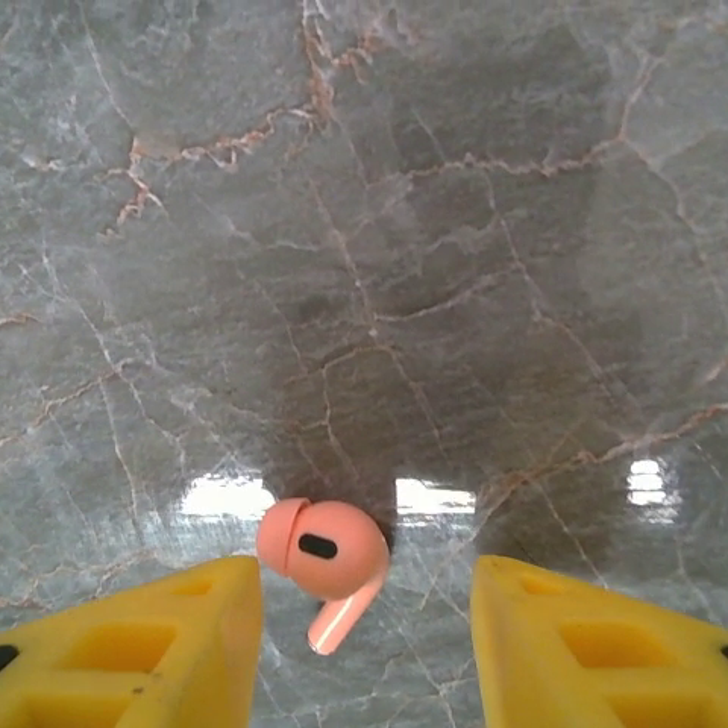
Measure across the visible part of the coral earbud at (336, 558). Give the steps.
Real size ≈ 1.6 cm
Opposite edges: (296, 582), (381, 533)
Size in the image = √((381 - 296)² + (582 - 533)²) = 98 px
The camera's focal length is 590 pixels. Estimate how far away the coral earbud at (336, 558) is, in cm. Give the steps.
Depth = focal length × real size / size in the image = 590 × 1.6 / 98 = 9.6 cm
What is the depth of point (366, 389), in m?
0.094
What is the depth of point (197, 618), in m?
0.070
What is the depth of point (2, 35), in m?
0.086
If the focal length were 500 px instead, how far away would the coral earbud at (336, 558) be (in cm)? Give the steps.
Depth = focal length × real size / size in the image = 500 × 1.6 / 98 = 8.2 cm
